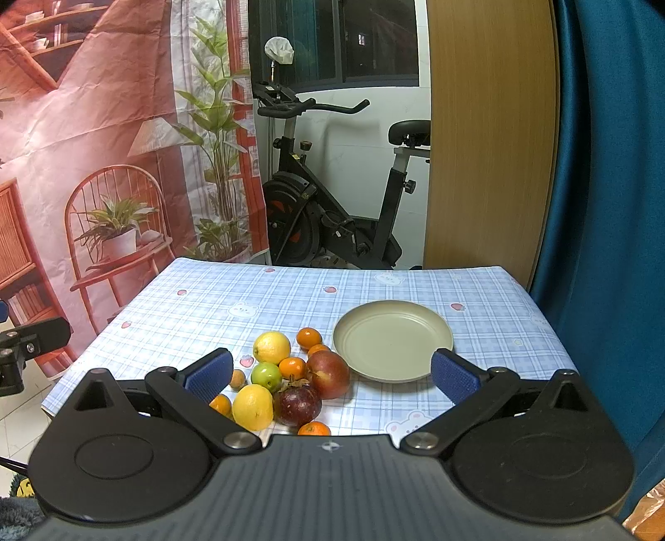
1. How far would I have to move to get from the green apple at pixel (265,376) to the dark purple fruit at pixel (297,403) in a straight line? Report lengths in cm. Roughly is fine. Leave out the unit.
8
2. How far would I have to move to get from the exercise bike at pixel (333,217) to the table at pixel (187,299) in a straight line? Report lengths in cm. Roughly is fine. Leave out the unit.
78
3. How far would I have to move to get from the pale green plate at pixel (392,340) to the red apple at pixel (331,374) in a straight line? Report lengths in cm. Roughly is fine. Leave out the unit.
16
